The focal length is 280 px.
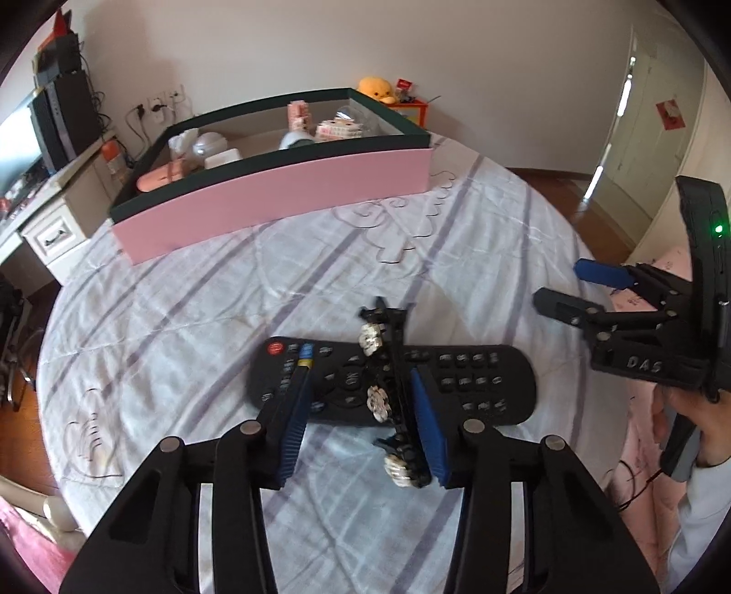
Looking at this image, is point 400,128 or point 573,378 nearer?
point 573,378

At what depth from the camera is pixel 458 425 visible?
0.075 metres

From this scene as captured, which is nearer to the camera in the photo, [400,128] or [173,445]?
[173,445]

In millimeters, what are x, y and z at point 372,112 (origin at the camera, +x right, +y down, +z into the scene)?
(17, -233, 293)

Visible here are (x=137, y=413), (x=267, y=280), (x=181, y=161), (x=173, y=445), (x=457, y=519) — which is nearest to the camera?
(x=173, y=445)

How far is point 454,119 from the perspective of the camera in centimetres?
132.4

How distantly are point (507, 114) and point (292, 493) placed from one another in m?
2.074

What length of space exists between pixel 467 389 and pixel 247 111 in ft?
1.387

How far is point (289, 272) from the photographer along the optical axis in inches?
7.25

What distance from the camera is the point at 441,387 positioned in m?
0.125

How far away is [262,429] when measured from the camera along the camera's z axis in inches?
2.90

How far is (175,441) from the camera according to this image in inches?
2.50

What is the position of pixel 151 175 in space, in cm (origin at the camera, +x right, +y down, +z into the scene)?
(-20.3, -12.3, 20.0)

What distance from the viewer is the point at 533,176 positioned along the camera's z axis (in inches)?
72.61

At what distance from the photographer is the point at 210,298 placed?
16.9cm

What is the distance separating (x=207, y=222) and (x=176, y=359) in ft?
0.374

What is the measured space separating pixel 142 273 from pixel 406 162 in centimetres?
24.3

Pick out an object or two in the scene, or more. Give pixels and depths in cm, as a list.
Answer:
- black remote control (475, 379): 12.5 cm
